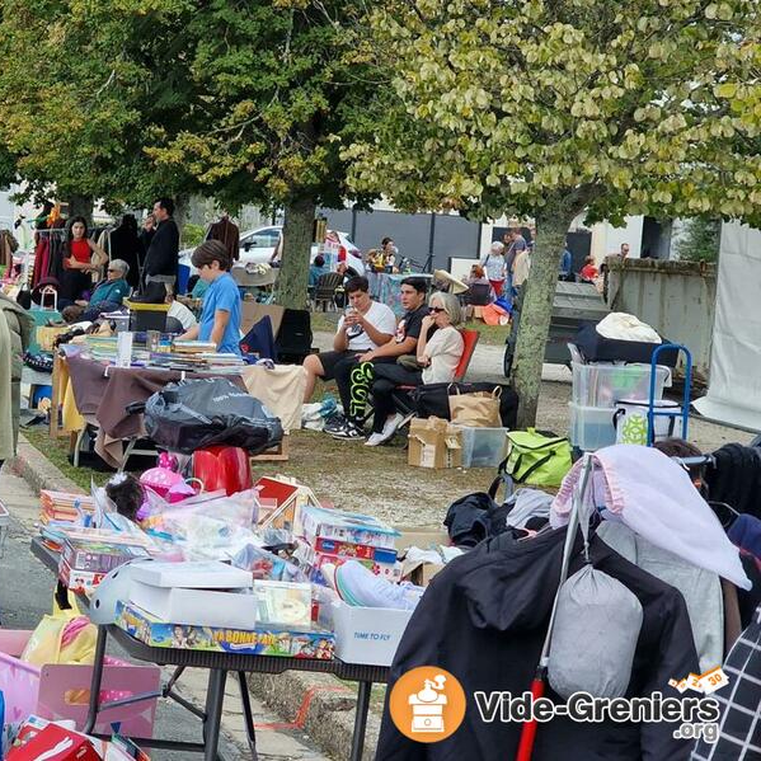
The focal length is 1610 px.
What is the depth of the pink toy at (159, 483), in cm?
755.1
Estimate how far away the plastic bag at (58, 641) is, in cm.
586.7
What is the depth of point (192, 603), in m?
4.832
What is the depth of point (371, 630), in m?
4.984
